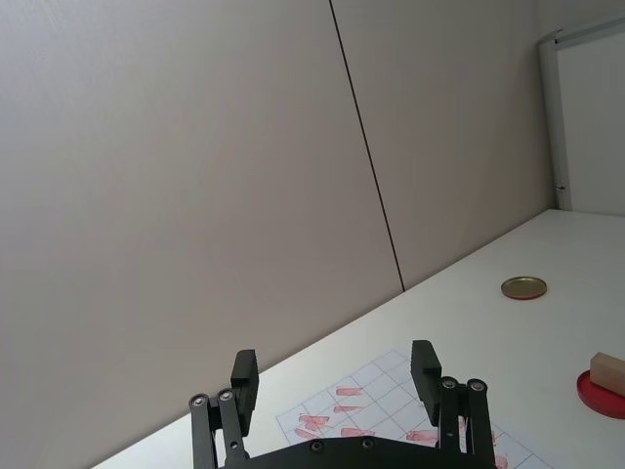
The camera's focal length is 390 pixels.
The estimated depth of the gold disc at (x=524, y=287) from the camera is 22 in.
Measured from the camera, the surface at (x=160, y=104) is 20 in away.
Of the surface at (x=434, y=191) and the surface at (x=409, y=310), the one in front from the camera's view is the surface at (x=409, y=310).
From the surface at (x=434, y=191) to the gold disc at (x=524, y=287) it is 10 in.
